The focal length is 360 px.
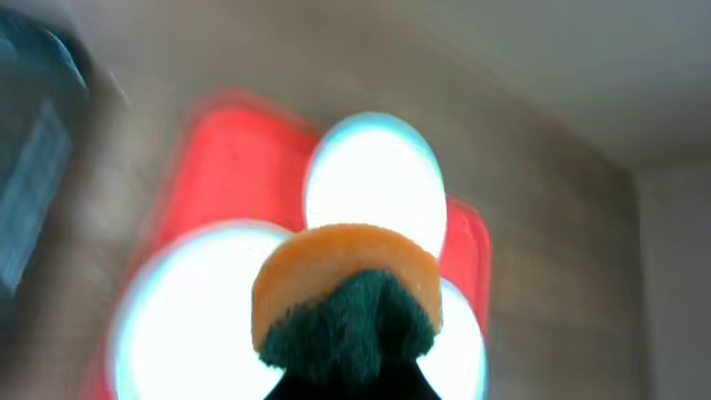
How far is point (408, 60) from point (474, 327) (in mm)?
369

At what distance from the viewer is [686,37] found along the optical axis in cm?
49.0

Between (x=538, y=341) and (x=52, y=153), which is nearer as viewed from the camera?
(x=52, y=153)

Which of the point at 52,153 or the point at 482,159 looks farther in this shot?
the point at 482,159

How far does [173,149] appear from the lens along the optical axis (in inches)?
11.93

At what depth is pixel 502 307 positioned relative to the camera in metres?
0.526

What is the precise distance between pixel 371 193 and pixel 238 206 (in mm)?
150

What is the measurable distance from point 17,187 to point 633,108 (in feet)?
2.843

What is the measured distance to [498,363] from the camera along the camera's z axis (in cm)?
50.2

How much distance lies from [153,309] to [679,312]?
1.020 metres

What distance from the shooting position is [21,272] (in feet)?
0.781

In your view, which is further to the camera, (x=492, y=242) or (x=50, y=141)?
(x=492, y=242)

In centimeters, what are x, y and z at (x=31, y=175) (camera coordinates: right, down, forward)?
(-22.4, -1.8, 24.7)

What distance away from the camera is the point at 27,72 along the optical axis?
25.2 cm

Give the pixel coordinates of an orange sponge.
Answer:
(347,247)

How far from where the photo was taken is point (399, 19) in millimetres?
489

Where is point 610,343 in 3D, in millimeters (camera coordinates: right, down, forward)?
(501, 281, 702)

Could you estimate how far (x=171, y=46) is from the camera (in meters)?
0.315
